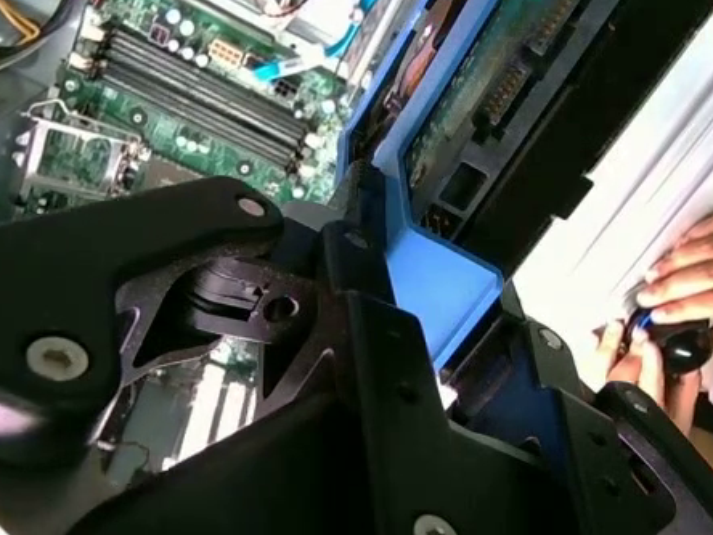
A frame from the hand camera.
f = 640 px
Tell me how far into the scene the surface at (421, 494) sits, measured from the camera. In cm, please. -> 6.9
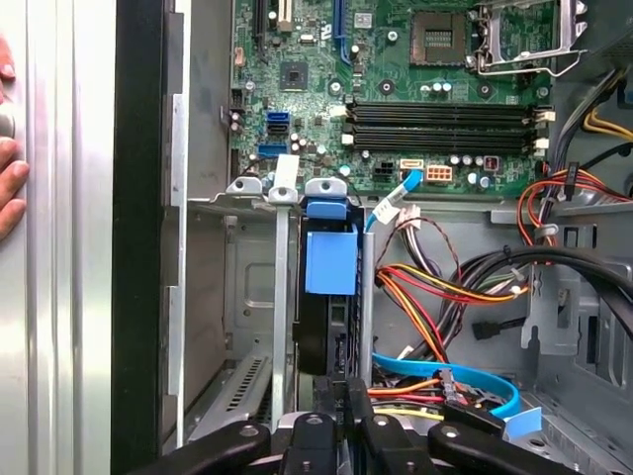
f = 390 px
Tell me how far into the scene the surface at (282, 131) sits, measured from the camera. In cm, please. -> 29.8
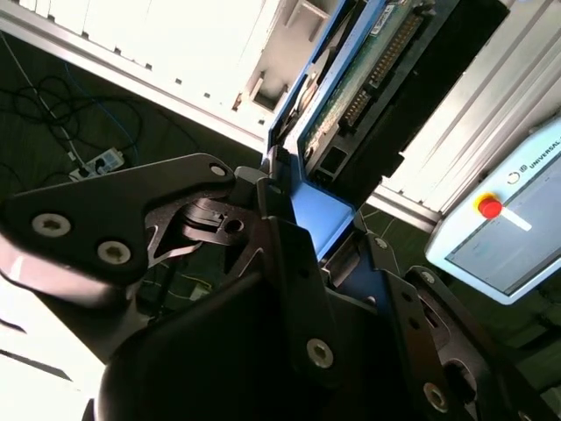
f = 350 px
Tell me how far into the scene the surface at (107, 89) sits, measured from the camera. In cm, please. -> 125.2
